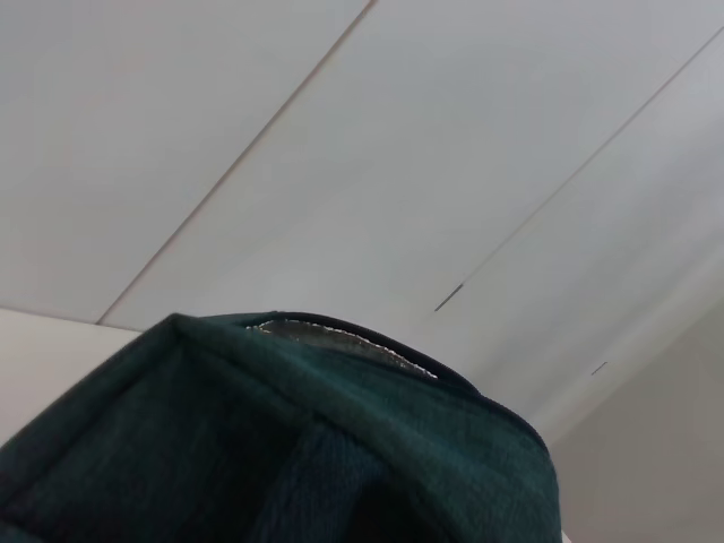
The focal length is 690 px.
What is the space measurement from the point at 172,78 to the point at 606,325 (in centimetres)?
94.6

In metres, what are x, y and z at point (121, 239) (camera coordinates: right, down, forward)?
(-0.146, -0.022, 0.434)

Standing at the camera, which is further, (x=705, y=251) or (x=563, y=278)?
(x=705, y=251)

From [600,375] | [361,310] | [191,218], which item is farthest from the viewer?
[600,375]

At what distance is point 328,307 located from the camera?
627 millimetres

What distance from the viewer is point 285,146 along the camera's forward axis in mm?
450

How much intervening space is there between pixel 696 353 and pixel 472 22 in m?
1.336

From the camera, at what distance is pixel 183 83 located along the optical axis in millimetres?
375

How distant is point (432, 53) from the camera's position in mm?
459

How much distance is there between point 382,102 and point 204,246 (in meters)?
0.157

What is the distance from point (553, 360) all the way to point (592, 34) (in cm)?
68.4

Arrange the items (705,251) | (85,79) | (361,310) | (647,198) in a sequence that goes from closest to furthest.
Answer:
(85,79) → (361,310) → (647,198) → (705,251)

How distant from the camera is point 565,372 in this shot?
121.0 centimetres

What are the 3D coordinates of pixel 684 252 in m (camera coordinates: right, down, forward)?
(0.516, -0.034, 1.086)

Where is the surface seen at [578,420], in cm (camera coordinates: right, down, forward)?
(51.1, 33.3, 158.4)

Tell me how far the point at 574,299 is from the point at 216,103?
2.279 feet

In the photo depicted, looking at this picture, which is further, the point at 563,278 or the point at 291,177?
the point at 563,278

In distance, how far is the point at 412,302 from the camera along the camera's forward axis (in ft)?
2.316

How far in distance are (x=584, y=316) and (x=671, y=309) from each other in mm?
360

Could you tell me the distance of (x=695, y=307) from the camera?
1.394 metres

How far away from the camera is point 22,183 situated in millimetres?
368

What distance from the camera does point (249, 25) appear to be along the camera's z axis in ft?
1.215

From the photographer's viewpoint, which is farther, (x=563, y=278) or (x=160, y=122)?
(x=563, y=278)
